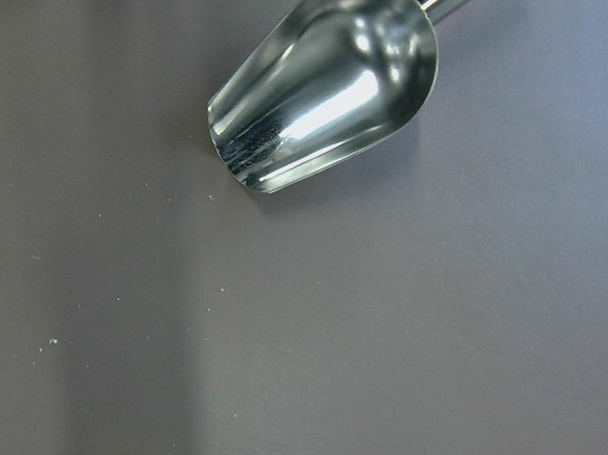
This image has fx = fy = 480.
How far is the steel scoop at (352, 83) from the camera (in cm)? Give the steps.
Physical size ≈ 9.6 cm
Edge pixels: (286, 16), (398, 129)
Size in the image = sqrt((398 - 286)^2 + (129 - 16)^2) = 159 px
Depth = focal length * physical size / size in the image = 480 * 9.6 / 159 = 29.0 cm
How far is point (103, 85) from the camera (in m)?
0.325
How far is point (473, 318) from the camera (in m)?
0.334
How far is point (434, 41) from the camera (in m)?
0.284
